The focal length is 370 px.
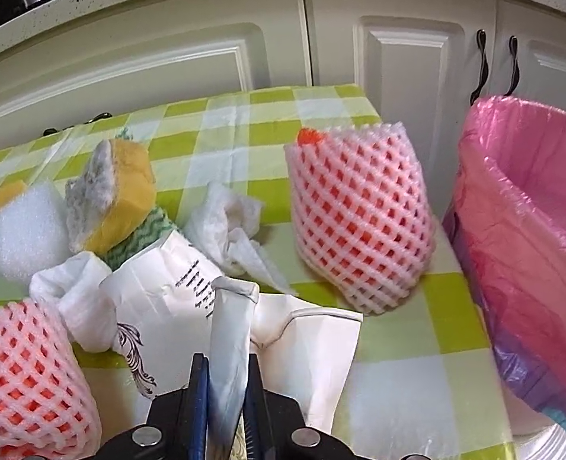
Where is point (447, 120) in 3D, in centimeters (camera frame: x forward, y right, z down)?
(54.3, 27.4, -18.5)

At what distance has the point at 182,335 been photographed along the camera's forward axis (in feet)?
0.52

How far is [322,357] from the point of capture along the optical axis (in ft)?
0.38

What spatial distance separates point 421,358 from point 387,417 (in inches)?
1.57

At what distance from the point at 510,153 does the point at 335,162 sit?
231mm

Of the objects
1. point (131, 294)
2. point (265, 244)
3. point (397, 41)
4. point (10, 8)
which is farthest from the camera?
point (10, 8)

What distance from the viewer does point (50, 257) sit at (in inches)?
7.48

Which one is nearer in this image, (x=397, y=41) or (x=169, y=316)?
(x=169, y=316)

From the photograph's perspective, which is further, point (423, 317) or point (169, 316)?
point (423, 317)

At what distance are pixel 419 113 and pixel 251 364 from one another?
0.54 metres

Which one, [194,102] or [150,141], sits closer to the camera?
[150,141]

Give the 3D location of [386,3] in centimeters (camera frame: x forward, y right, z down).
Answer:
(41.9, 15.3, -31.1)

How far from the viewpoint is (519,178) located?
0.32 m

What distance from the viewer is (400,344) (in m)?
0.19

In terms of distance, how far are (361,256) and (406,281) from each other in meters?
0.03

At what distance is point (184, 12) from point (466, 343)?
0.48m

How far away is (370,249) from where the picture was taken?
0.603 ft

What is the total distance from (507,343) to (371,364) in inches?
3.83

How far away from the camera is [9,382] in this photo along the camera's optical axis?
111mm

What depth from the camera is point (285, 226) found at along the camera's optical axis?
0.27m

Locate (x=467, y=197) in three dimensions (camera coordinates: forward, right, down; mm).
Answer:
(220, 123, -25)

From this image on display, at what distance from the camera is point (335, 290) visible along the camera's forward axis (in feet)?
0.73

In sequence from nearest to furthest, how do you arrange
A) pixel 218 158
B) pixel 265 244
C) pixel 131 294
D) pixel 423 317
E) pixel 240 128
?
pixel 131 294 < pixel 423 317 < pixel 265 244 < pixel 218 158 < pixel 240 128
